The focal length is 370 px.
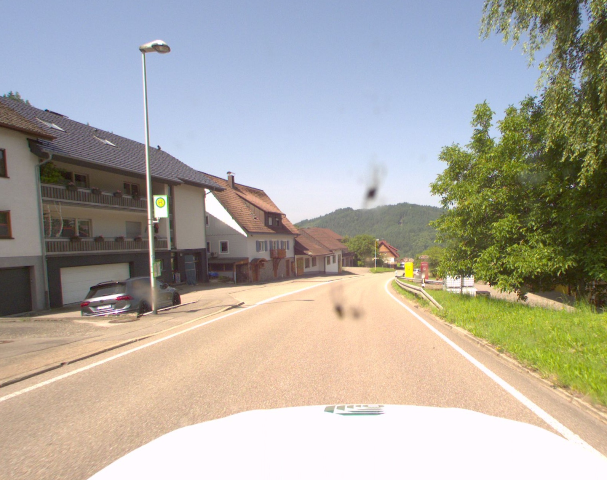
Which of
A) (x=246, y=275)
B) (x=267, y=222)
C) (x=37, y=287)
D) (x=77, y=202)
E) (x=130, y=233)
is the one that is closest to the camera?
(x=37, y=287)

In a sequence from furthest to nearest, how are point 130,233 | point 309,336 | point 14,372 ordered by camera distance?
point 130,233, point 309,336, point 14,372

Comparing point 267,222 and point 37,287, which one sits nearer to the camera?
point 37,287

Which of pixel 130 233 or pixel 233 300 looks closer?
pixel 233 300

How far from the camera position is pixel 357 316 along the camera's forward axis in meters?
11.3

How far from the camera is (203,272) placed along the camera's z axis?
34784mm

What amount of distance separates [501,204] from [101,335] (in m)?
12.8

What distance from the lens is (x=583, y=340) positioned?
522 centimetres

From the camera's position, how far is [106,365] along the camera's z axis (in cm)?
612

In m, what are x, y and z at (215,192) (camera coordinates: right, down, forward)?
(-8.95, -4.87, 40.78)

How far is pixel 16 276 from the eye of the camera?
19.3 metres

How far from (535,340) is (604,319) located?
6.20ft

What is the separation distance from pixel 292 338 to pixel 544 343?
4.80 m

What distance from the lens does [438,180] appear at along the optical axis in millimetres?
13626

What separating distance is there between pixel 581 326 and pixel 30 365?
29.8ft

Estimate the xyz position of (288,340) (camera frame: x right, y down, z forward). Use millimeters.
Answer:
(-273, 2061, 7605)

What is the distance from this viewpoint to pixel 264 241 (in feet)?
147

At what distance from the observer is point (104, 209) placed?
78.2ft

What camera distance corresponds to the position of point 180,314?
1243cm

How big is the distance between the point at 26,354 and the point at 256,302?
10021 mm

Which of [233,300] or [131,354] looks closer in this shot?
[131,354]

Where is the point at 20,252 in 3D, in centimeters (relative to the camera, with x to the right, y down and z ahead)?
(-1315, 68, 1926)

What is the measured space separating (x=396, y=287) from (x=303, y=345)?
20.9 metres
